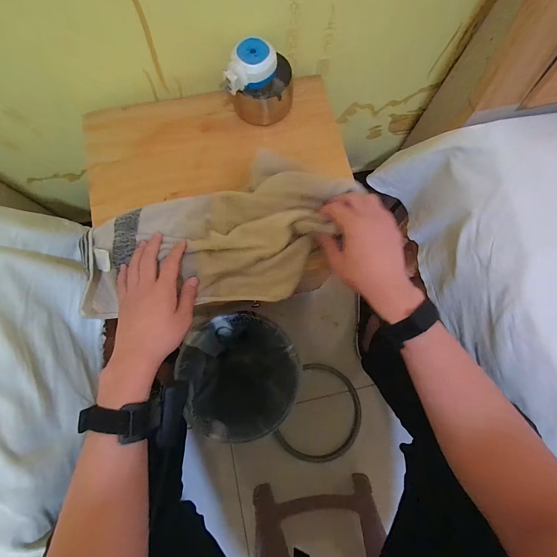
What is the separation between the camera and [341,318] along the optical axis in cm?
85.4

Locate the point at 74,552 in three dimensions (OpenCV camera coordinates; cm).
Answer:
(-17.1, 23.0, 23.7)

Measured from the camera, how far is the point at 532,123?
413mm

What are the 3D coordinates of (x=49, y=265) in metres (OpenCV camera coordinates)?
(-0.404, -0.024, 0.499)

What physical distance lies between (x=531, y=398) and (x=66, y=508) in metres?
0.601

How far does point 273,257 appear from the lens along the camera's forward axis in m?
0.382

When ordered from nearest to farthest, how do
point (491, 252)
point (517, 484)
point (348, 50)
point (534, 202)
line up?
point (517, 484)
point (534, 202)
point (491, 252)
point (348, 50)

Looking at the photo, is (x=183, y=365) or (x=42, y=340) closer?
(x=42, y=340)

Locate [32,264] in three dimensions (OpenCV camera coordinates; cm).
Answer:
(-41.4, -2.4, 47.6)

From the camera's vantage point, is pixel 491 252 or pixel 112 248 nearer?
pixel 112 248

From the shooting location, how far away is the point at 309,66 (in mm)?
480

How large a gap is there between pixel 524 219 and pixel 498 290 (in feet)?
0.365

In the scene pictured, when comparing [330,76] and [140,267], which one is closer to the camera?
[140,267]

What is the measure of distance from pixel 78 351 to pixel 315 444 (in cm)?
62.3

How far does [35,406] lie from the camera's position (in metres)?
0.416

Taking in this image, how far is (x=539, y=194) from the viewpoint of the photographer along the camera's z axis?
1.327 ft

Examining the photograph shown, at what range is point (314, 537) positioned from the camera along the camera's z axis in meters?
0.705

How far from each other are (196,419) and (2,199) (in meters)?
0.599

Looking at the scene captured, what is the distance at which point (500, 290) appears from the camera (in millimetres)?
445

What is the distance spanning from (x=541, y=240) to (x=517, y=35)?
0.908ft

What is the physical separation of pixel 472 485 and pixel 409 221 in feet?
1.568

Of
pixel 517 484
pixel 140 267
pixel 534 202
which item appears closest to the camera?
pixel 517 484

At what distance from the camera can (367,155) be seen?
0.763 m
